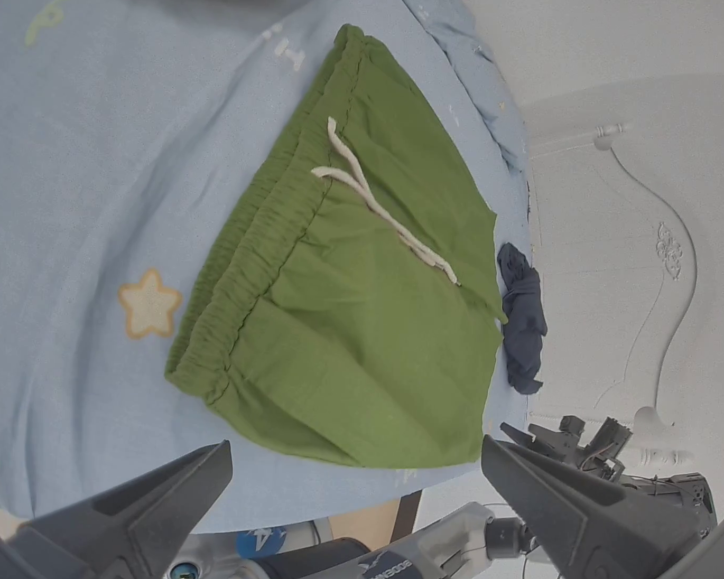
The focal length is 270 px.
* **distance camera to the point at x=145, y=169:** 4.8 inches
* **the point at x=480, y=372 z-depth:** 17.4 inches
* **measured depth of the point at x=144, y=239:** 4.8 inches
